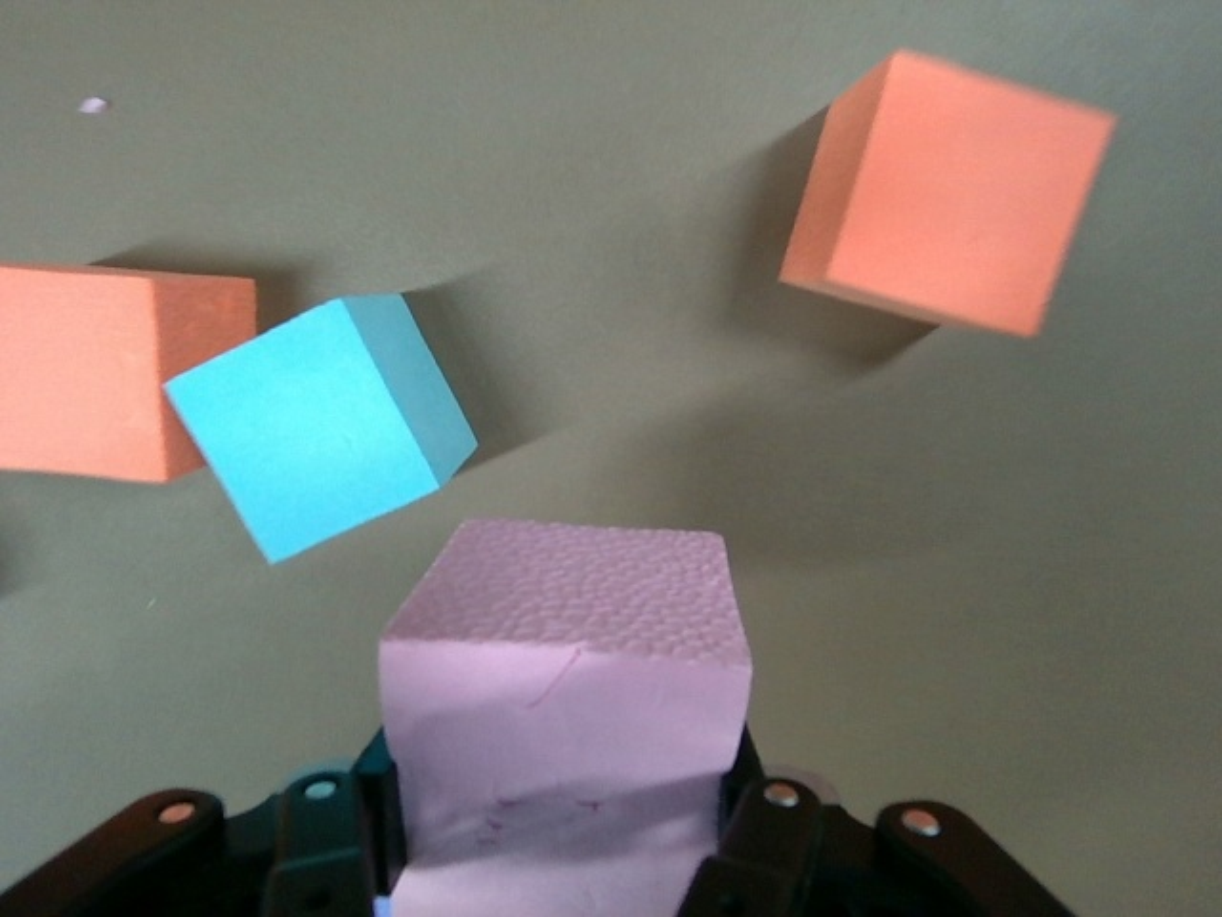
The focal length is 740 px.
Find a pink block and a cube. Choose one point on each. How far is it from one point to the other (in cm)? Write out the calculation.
Pink block: at (566, 663), depth ≈ 12.1 cm
Cube: at (329, 421), depth ≈ 21.3 cm
Offset in the image plane ≈ 8.7 cm
Depth offset = 21.3 - 12.1 = 9.2 cm
Straight-line distance = sqrt(offset in the image plane^2 + depth offset^2) = sqrt(8.7^2 + 9.2^2) = 12.7 cm
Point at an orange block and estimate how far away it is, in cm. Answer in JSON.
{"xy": [951, 176], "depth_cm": 19.7}
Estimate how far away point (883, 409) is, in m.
0.271
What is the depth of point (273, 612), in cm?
29.2
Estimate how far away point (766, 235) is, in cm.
25.7
